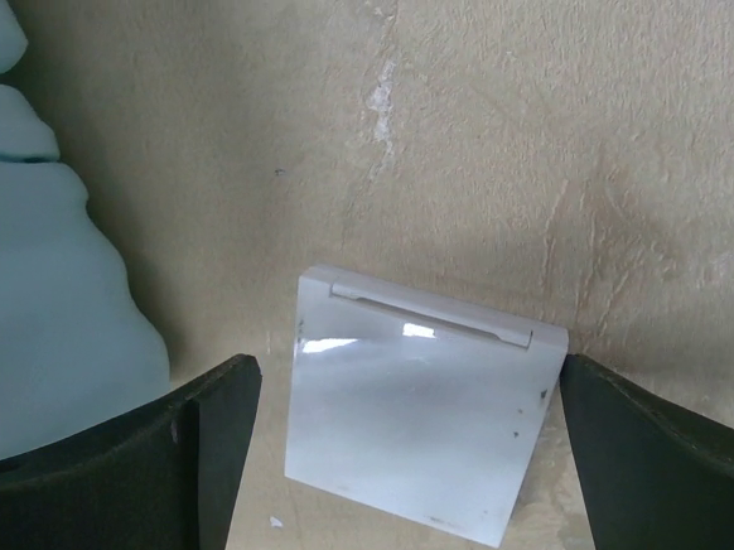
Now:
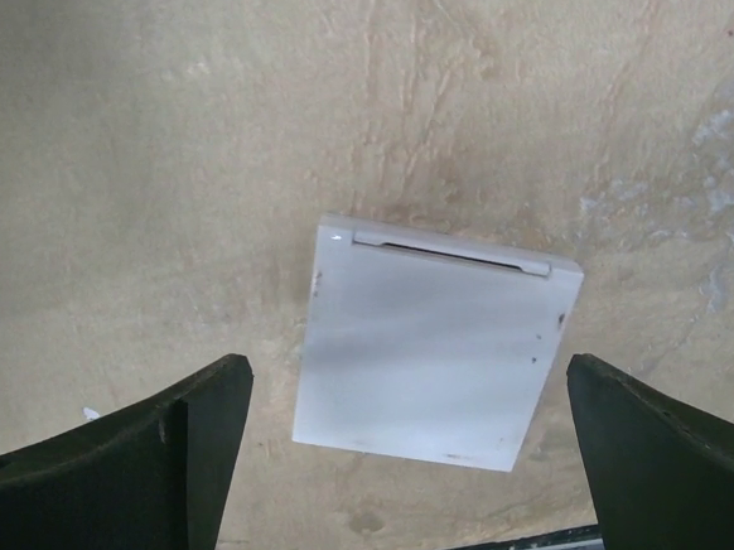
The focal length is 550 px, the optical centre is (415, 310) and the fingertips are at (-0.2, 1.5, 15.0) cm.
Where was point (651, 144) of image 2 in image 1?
out of view
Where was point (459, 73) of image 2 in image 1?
[638, 274]
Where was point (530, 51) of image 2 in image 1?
[718, 256]
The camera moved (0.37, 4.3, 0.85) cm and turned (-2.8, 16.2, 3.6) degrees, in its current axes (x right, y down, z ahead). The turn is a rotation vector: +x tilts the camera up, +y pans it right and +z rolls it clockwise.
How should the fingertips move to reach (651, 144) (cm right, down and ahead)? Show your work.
Match in image 1: out of view, so can't triangulate
Depth ≈ 15.1 cm
Right of the camera = (x − centre x) × depth ÷ focal length = (651 − 415) × 15.1 ÷ 550 = 6.5 cm
Down from the camera = (y − centre y) × depth ÷ focal length = (144 − 310) × 15.1 ÷ 550 = -4.6 cm
Offset = (right, down, depth) − fingertips = (6.5, -4.6, 15.1) − (-0.2, 1.5, 15.0) = (6.7, -6.1, 0.1) cm
Between the fingers? no
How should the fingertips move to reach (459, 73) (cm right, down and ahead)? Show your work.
Match in image 1: (638, 274)
Lens distortion: small
With the camera's turn undone = (638, 274) rotated by (2.8, -16.2, -3.6) degrees = (469, 242)
Shift in y = 242 − 73 = 169 px
Pixels from centre = 242 − 310 = -68 px
Depth = (focal length × move down − pixels from centre × move ahead) ÷ shift = (550 × 4.3 − (-68) × 0.85) ÷ 169 = (2365 − (-57.8)) ÷ 169 = 2422.8 ÷ 169 = 14.3 cm
Right of the camera = (x − centre x) × depth ÷ focal length = (459 − 415) × 14.3 ÷ 550 = 1.1 cm
Down from the camera = (y − centre y) × depth ÷ focal length = (73 − 310) × 14.3 ÷ 550 = -6.2 cm
Offset = (right, down, depth) − fingertips = (1.1, -6.2, 14.3) − (-0.2, 1.5, 15.0) = (1.3, -7.7, -0.7) cm
Between the fingers? no
